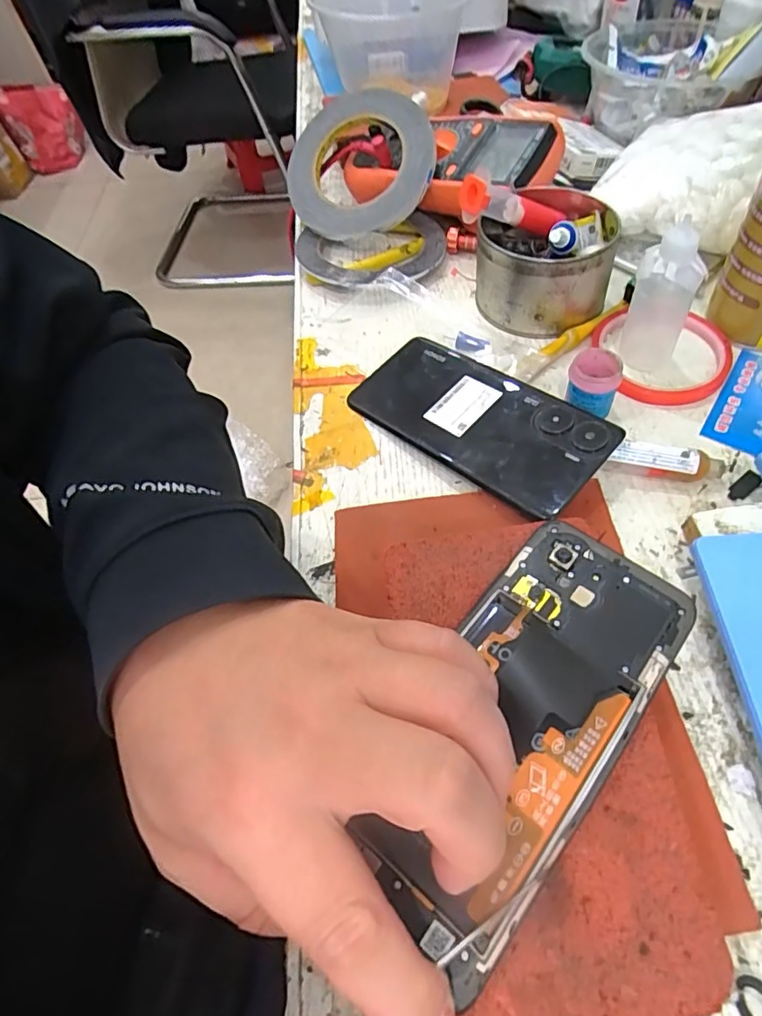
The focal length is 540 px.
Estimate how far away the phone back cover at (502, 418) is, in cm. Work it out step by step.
Opposite edges: (387, 358), (590, 479)
True span ~ 14.2 cm
Span in the image = sqrt((590 - 387)**2 + (479 - 358)**2) = 236 px
Distance = focal length * true span / span in the image = 540 * 14.2 / 236 = 32.5 cm
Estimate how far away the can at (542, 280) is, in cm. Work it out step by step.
Opposite edges: (550, 186), (550, 339)
True span ~ 10.7 cm
Span in the image = 339 - 186 = 153 px
Distance = focal length * true span / span in the image = 540 * 10.7 / 153 = 37.8 cm
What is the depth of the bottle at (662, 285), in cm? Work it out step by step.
Opposite edges: (690, 222), (627, 366)
True span ~ 9.7 cm
Span in the image = sqrt((690 - 627)**2 + (366 - 222)**2) = 157 px
Distance = focal length * true span / span in the image = 540 * 9.7 / 157 = 33.4 cm
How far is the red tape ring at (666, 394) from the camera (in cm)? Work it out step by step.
Opposite edges: (590, 346), (732, 346)
True span ~ 9.4 cm
Span in the image = 732 - 590 = 142 px
Distance = focal length * true span / span in the image = 540 * 9.4 / 142 = 35.7 cm
